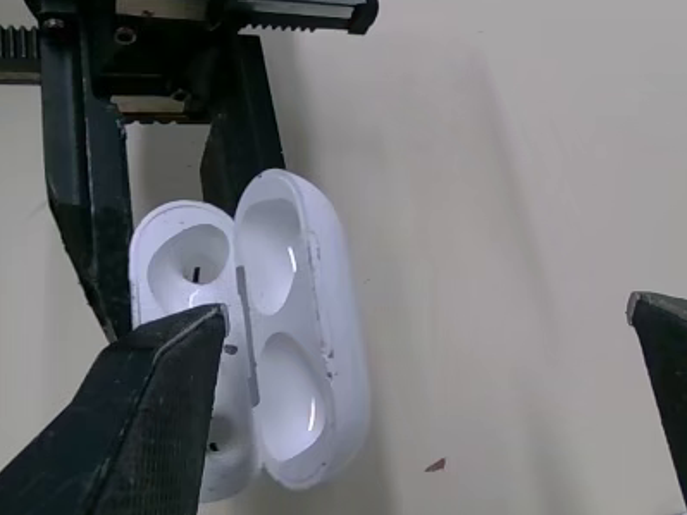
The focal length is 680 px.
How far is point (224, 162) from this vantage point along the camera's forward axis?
15.7 centimetres

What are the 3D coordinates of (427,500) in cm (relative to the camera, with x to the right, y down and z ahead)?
(2.6, 7.4, 20.2)

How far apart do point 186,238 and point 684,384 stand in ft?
0.295

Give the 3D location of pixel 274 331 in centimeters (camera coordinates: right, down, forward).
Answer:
(-1.1, 1.2, 11.3)

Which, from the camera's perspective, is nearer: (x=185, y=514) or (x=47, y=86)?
(x=185, y=514)

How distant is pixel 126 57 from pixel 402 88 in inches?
5.52

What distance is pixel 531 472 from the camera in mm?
209

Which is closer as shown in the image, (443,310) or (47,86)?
(47,86)

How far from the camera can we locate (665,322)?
92mm

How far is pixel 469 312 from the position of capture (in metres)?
0.230

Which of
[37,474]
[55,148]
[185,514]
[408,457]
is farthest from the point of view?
[408,457]

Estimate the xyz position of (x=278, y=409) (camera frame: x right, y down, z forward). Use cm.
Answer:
(-1.1, 2.5, 11.1)

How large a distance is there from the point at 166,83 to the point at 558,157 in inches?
6.44

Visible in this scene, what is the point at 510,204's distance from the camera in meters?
0.253

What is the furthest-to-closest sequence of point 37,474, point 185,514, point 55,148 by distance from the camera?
point 55,148, point 185,514, point 37,474

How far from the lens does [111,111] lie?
13.8cm

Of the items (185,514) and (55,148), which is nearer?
(185,514)

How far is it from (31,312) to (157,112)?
3.28 inches

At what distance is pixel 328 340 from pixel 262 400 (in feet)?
0.063

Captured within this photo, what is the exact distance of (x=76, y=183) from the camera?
129 millimetres

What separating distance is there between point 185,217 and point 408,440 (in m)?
0.114

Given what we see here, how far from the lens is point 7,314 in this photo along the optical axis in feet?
0.701

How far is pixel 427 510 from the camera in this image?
20.1 centimetres
